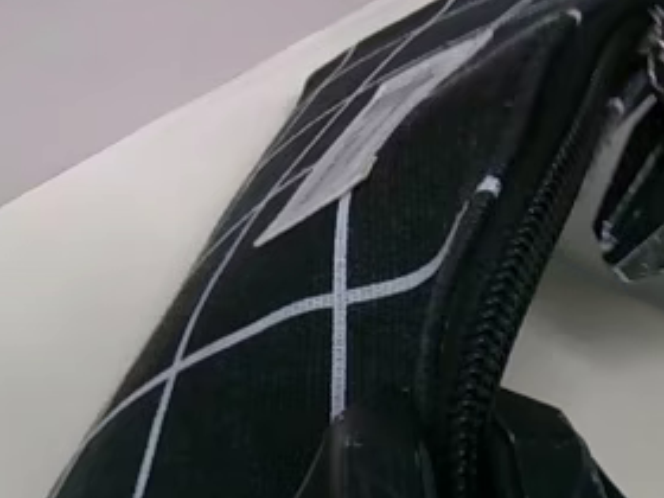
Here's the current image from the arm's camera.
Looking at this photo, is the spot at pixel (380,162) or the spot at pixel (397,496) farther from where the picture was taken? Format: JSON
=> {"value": "spot at pixel (380,162)"}
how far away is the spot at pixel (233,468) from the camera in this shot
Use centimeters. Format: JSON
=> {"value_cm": 11.7}
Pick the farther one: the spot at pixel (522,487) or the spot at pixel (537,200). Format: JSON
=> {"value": "spot at pixel (537,200)"}
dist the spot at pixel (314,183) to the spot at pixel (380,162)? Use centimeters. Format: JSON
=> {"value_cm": 2.0}
